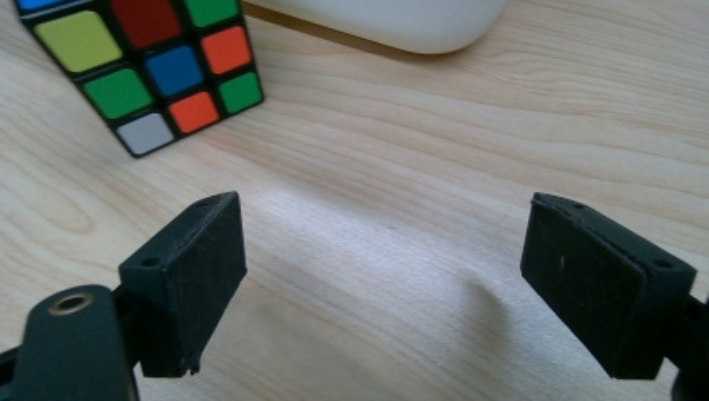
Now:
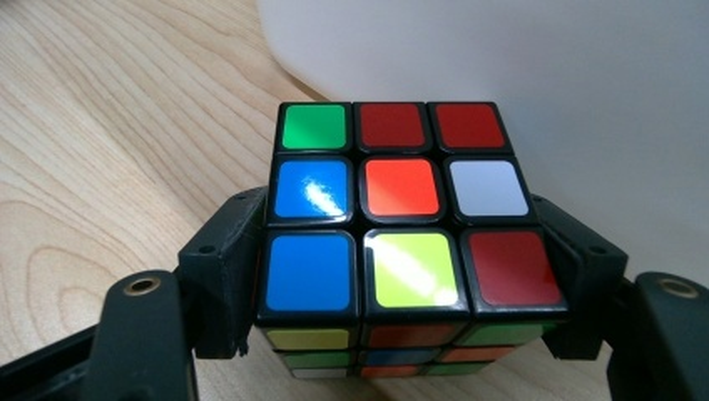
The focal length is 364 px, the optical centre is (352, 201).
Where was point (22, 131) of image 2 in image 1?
out of view
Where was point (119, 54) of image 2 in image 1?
out of view
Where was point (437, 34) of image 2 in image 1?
out of view
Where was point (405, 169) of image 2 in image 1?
out of view
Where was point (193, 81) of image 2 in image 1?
out of view
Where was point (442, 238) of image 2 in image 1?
out of view
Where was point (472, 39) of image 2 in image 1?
out of view
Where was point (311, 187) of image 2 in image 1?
out of view
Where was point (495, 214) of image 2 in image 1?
out of view
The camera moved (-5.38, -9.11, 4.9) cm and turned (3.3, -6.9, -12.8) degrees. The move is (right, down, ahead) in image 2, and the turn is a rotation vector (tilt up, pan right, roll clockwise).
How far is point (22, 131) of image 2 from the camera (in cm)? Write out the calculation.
In image 1: out of view, so can't triangulate
Estimated depth: about 15.9 cm
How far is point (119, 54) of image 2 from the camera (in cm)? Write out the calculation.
In image 1: out of view, so can't triangulate
Estimated depth: about 19.2 cm
